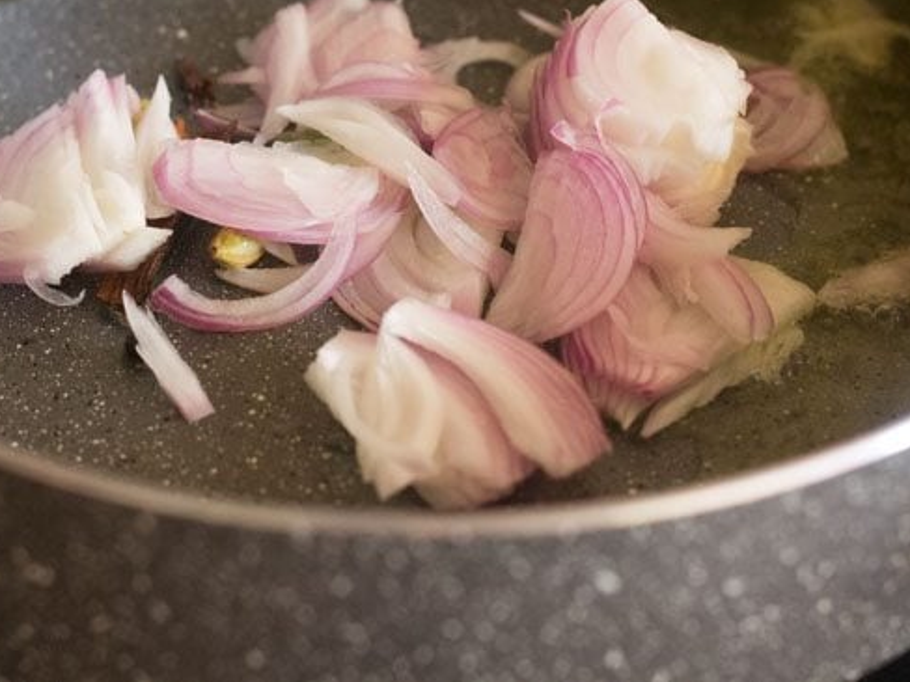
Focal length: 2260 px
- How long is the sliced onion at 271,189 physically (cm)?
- 4.4 centimeters.
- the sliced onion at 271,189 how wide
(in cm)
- 1.6 centimeters.
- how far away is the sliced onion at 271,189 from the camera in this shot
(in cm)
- 40.9 centimeters.
